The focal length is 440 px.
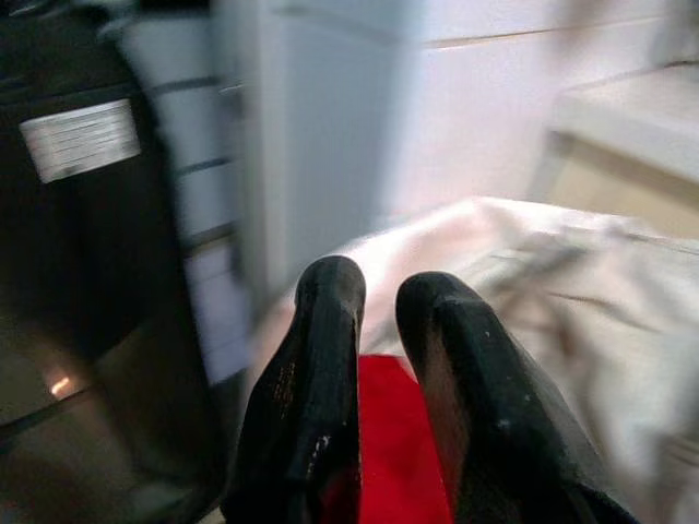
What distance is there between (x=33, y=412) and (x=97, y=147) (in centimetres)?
28.3

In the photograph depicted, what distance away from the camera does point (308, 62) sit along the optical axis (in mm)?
308

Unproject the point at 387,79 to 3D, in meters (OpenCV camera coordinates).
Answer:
(0.024, -0.103, 0.256)

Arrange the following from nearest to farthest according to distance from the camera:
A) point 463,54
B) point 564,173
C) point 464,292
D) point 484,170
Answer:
1. point 464,292
2. point 463,54
3. point 484,170
4. point 564,173

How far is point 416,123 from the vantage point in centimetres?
25.1

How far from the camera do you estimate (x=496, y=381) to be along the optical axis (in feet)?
0.204

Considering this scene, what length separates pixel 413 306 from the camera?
9.1 cm

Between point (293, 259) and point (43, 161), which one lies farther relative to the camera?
point (293, 259)

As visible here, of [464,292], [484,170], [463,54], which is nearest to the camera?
[464,292]

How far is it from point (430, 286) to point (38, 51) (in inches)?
12.73

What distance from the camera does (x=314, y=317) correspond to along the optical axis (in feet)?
0.249

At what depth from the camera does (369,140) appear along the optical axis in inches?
11.23

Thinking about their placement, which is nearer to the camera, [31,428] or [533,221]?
[533,221]

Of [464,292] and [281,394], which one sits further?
[464,292]

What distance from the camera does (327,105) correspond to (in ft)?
1.010

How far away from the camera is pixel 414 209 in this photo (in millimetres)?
291

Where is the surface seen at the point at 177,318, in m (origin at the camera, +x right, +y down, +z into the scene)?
(-0.191, 0.070, 0.497)

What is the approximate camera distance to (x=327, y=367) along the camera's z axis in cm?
6.5

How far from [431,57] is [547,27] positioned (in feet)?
0.337

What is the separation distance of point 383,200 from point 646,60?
0.292 metres

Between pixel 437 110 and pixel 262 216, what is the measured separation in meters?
0.225

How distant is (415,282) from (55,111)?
321mm

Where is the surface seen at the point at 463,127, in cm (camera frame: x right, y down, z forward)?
(7.3, -8.1, 27.5)
